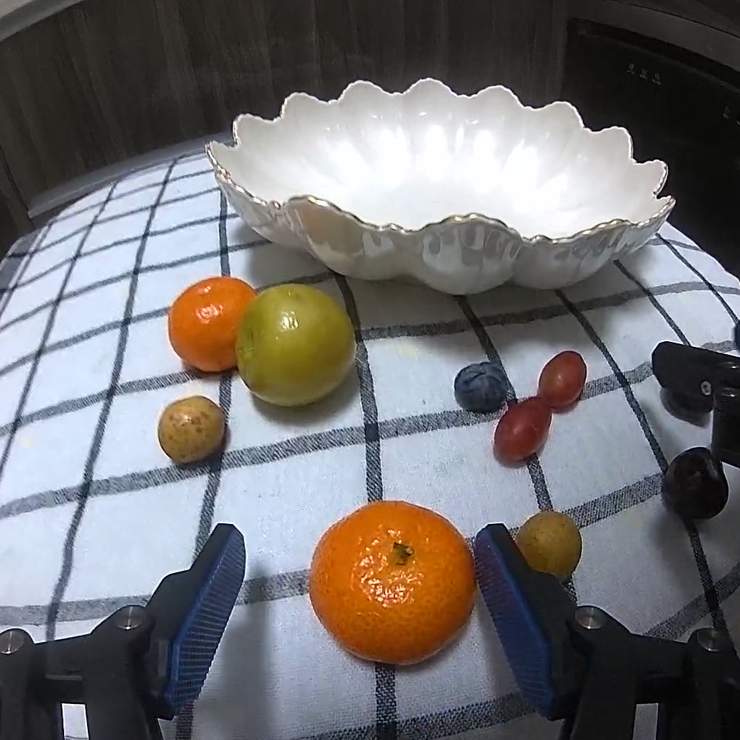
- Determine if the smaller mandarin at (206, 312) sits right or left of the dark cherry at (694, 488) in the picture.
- left
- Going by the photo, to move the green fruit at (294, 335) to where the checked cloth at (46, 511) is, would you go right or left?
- left
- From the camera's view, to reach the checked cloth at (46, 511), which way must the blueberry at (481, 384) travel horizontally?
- left
